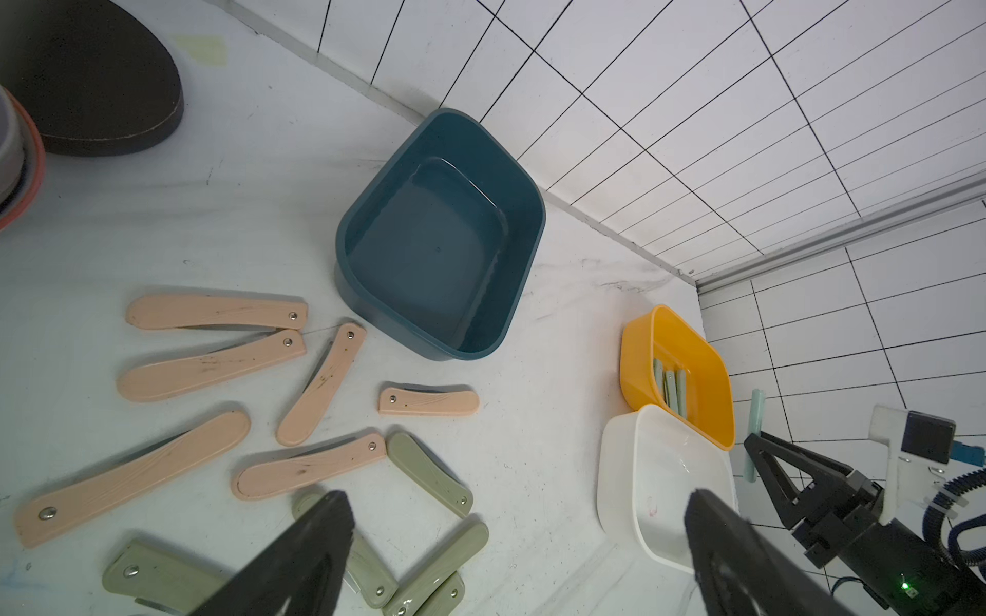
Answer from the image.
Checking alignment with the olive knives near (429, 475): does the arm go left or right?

Left, I think.

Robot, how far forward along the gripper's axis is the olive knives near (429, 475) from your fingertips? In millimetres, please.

About 147mm.

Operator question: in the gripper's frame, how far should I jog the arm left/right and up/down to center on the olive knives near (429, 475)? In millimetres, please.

You'd move 71mm to the left and 170mm down.

